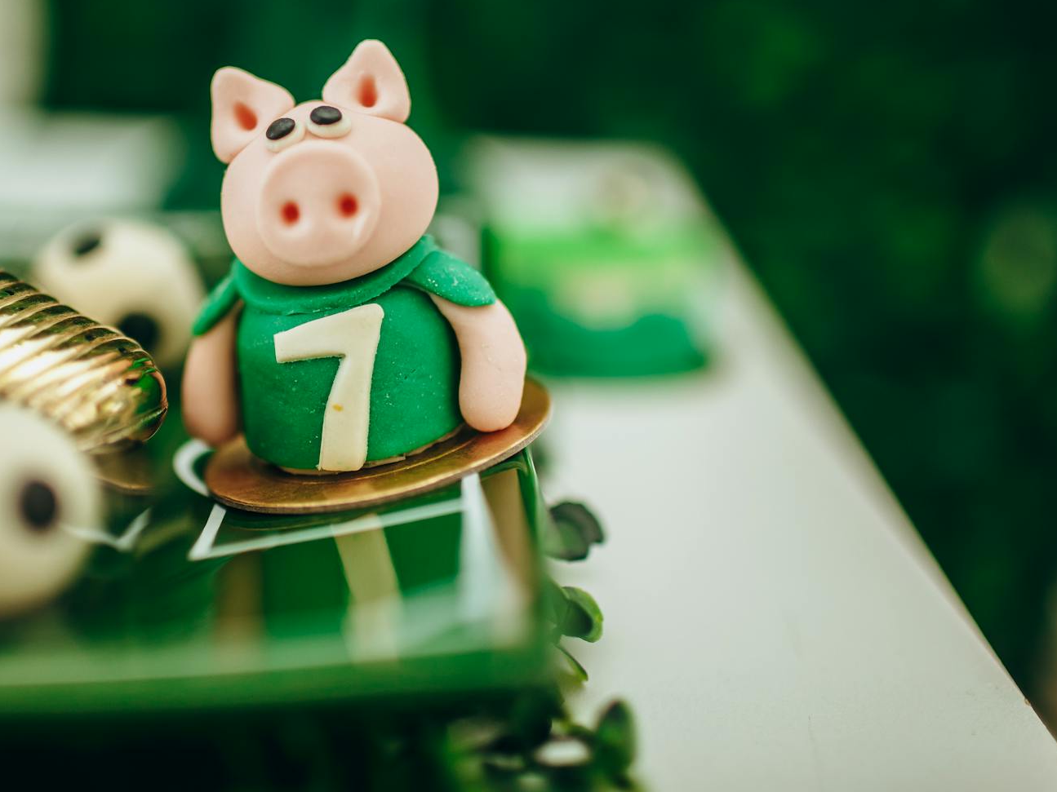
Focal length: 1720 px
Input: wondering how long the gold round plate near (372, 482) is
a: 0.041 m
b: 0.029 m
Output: a
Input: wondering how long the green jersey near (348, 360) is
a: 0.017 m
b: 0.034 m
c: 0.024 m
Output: b
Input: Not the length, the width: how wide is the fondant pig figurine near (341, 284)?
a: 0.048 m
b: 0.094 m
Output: a
